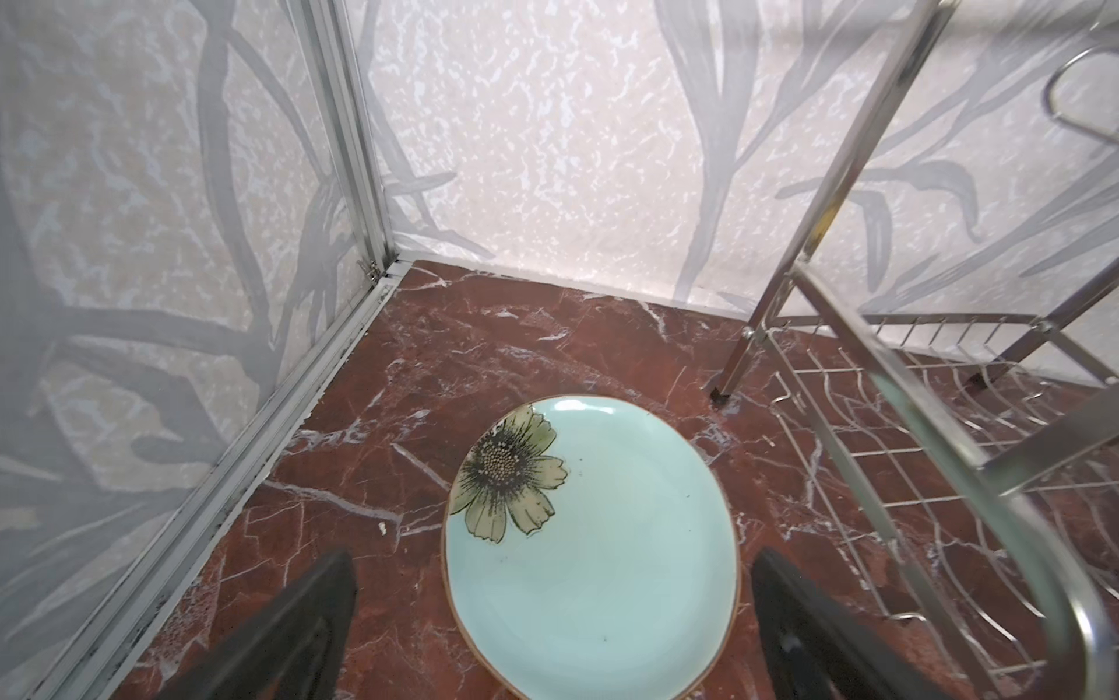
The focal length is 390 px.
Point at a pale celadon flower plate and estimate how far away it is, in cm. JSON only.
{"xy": [593, 576], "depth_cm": 25.9}
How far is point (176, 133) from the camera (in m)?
0.27
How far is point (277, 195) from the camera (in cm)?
36.1
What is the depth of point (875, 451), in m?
0.36
